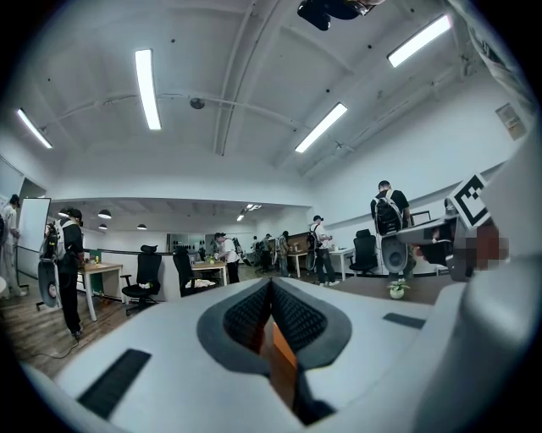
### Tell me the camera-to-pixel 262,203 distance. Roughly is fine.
Approximately 11 feet

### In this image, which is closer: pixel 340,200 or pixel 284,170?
Pixel 340,200

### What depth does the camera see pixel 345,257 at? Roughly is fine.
Approximately 9 feet

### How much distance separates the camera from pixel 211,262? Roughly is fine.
Approximately 9 feet

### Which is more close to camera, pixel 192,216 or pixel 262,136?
Pixel 262,136

